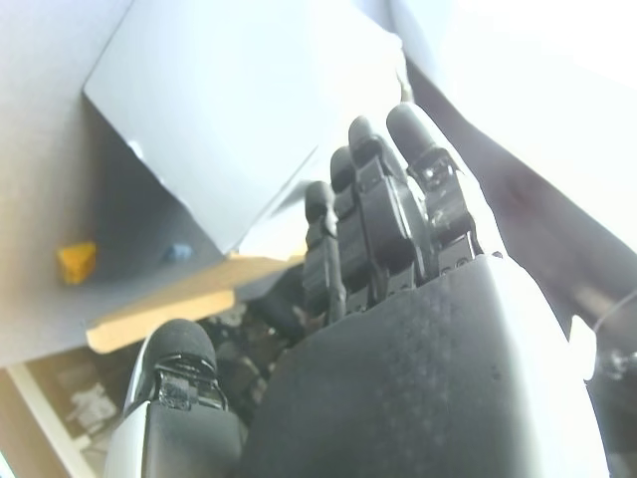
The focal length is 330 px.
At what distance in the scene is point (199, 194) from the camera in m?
0.191

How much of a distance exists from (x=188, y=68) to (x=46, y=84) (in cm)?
10.0

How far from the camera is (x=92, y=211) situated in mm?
302

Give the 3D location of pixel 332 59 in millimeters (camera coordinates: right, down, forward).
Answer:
(-4, -98, 164)

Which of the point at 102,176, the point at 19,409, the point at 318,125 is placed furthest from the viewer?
the point at 19,409

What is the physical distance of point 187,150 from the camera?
0.193 metres

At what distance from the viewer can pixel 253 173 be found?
179 mm

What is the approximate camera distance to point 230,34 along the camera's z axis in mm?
182

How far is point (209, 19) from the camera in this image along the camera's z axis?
18.7 centimetres

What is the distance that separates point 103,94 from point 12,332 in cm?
29.4

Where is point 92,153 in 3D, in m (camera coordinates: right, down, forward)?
(-0.200, -0.081, 0.261)

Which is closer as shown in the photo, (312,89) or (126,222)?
(312,89)

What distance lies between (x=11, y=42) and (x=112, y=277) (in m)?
0.276

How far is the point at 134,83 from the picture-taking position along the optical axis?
0.205 m

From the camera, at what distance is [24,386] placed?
0.559 meters

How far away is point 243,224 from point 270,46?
3.79 inches

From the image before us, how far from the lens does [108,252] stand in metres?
0.356

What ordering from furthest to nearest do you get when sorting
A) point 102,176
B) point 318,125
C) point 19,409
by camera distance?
point 19,409
point 102,176
point 318,125

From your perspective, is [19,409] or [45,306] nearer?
[45,306]

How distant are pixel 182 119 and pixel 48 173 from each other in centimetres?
14.3

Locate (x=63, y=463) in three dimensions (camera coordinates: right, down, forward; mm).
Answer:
(-448, 338, 512)

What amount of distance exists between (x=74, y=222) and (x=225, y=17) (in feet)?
0.776

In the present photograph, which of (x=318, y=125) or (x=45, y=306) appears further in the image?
(x=45, y=306)
